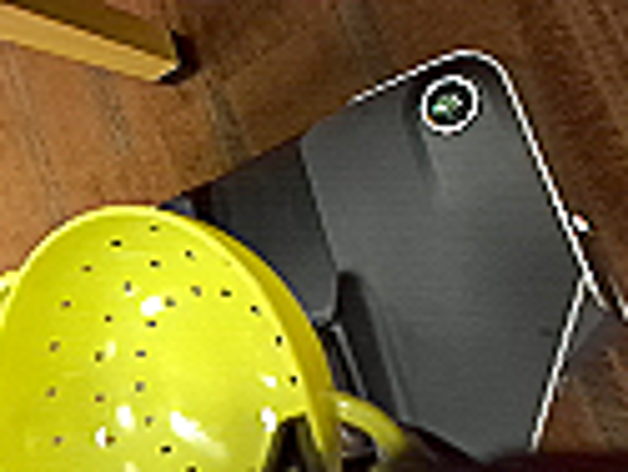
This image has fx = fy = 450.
Tell which is farther away: pixel [198, 208] or pixel [459, 193]. -> pixel [198, 208]
Which sits further from the lens, pixel [354, 253] or pixel [62, 359]? -> pixel [354, 253]
What's the spatial distance between pixel [394, 313] and pixel [198, 208]? (Unit: cm) -> 31.7
Depth estimate for pixel [600, 97], please. (Unit: cm) -> 62.8
What's the depth to pixel [394, 313]? (Unit: cm) -> 47.6
i need the depth for pixel [489, 359]
(Unit: cm) -> 43.5
